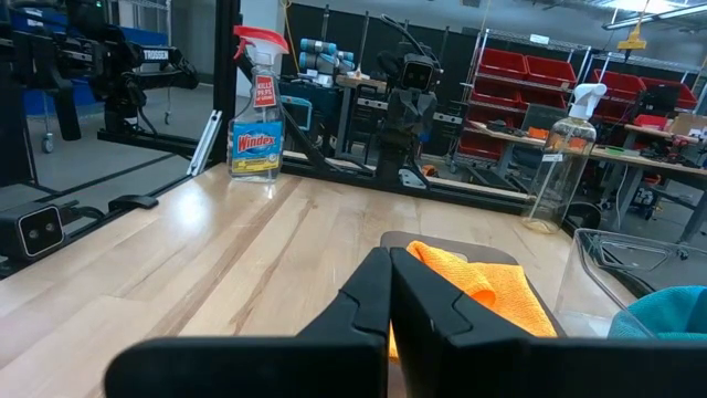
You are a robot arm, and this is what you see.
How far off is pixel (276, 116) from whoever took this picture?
Roughly 0.638 m

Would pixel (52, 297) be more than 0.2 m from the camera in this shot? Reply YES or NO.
YES

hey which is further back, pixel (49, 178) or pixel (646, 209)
Pixel (646, 209)

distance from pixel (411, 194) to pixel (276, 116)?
Roughly 0.311 m

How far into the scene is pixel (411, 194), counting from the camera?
Roughly 0.749 m

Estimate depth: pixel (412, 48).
Roughly 0.628 m

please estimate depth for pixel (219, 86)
Roughly 0.702 m

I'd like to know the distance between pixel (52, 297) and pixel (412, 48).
Roughly 0.600 m

